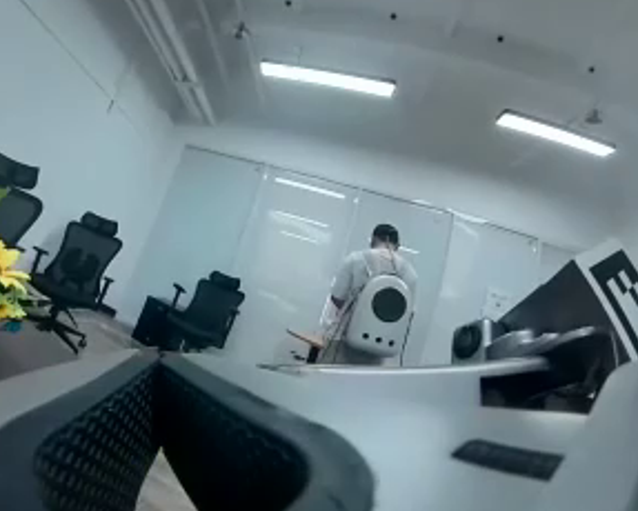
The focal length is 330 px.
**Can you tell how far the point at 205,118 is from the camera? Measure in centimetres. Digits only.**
359.7

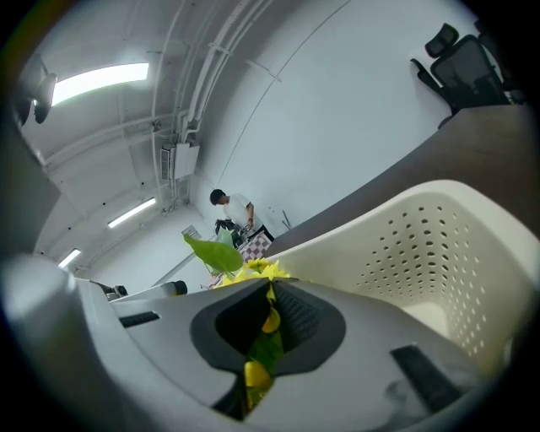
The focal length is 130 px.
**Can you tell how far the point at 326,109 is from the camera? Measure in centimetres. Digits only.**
108.5

